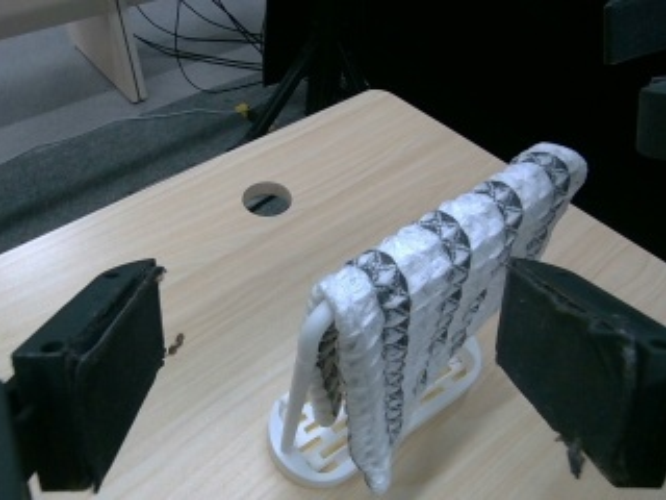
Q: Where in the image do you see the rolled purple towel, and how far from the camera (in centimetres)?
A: Not in view
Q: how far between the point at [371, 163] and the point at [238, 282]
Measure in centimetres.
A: 21.0 cm
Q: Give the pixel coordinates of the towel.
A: [436, 282]
